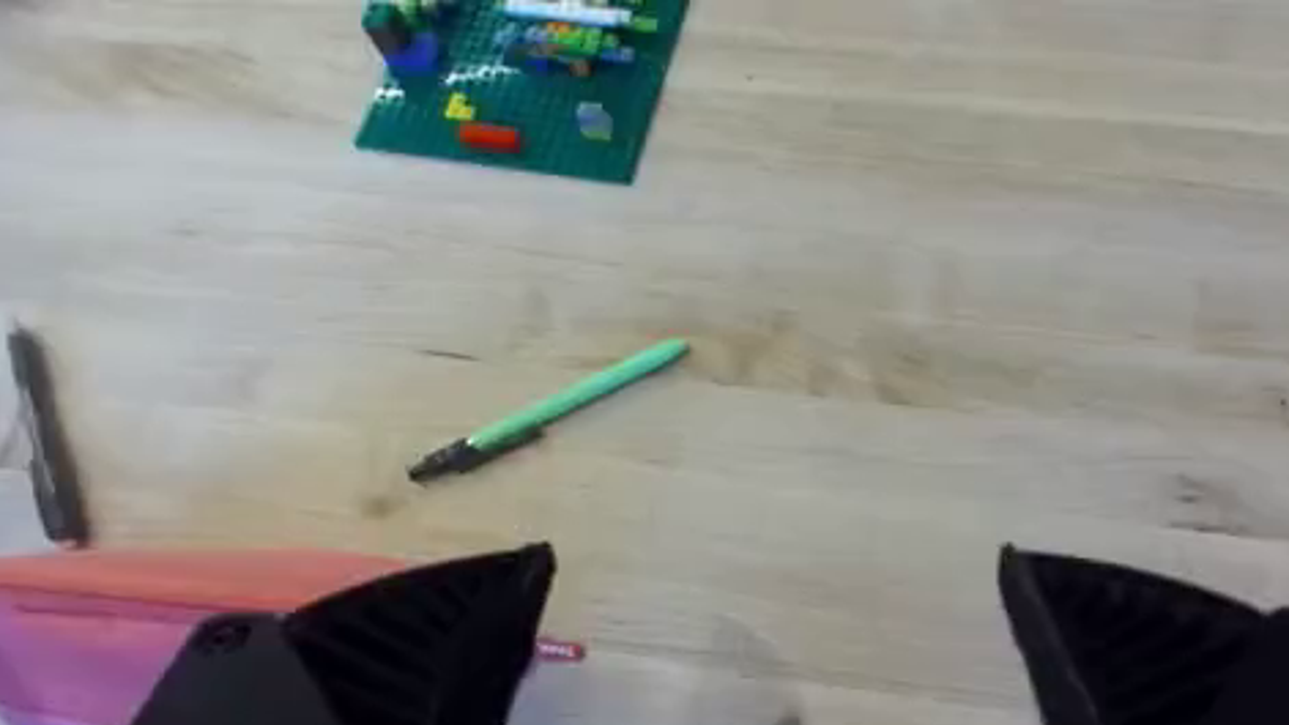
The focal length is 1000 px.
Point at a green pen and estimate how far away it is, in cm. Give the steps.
Pixel: (551, 411)
Opposite edges: (413, 480), (688, 345)
Apparent size = √((688 - 413)² + (480 - 345)²) = 306 px
True size ≈ 14.7 cm
Distance = focal length · true size / apparent size = 1000 · 14.7 / 306 = 48.0 cm
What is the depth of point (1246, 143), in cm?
52.6
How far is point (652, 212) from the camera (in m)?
0.533
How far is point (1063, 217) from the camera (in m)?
0.516
